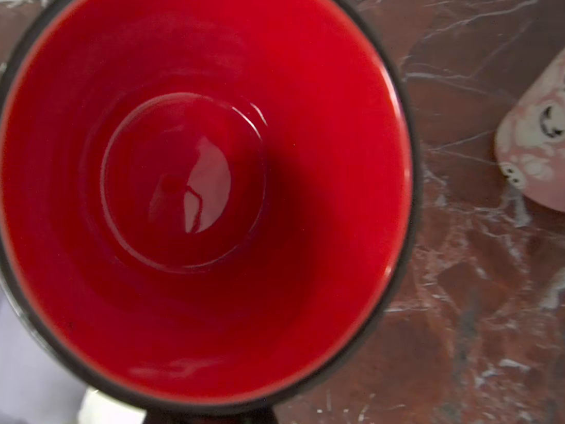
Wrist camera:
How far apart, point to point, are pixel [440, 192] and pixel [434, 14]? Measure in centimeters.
15.9
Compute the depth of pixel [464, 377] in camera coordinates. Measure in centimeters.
27.0
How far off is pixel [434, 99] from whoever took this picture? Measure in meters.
0.322
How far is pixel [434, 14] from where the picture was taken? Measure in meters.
0.342
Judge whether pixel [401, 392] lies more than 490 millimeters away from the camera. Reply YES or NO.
NO
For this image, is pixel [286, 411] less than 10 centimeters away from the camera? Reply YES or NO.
NO
